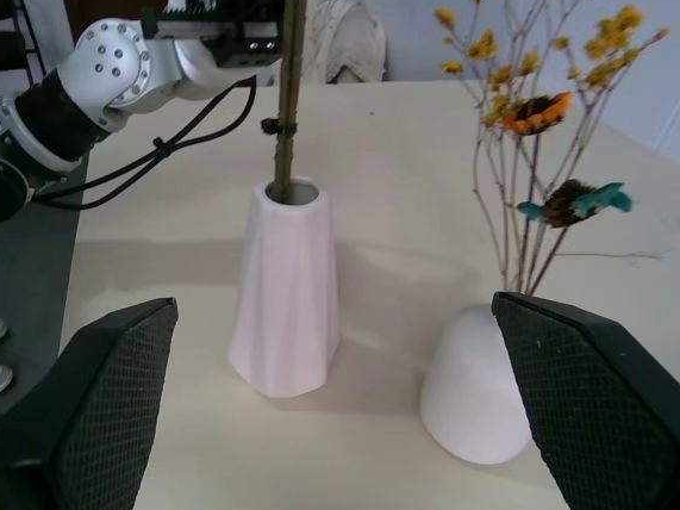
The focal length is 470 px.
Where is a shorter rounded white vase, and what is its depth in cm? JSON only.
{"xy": [470, 405], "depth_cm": 28.6}
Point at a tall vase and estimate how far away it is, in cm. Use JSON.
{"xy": [286, 337], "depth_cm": 30.5}
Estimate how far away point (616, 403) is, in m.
0.065
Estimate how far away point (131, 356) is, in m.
0.076
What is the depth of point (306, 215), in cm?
25.8
